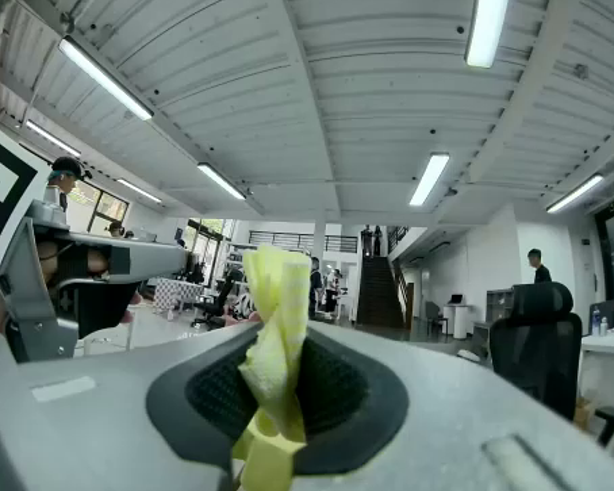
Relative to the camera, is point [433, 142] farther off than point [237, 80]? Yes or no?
yes
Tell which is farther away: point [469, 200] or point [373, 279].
point [373, 279]
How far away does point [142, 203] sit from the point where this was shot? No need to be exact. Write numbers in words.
fifteen feet
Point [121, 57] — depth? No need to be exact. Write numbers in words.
three feet
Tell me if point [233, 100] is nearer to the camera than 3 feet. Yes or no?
no
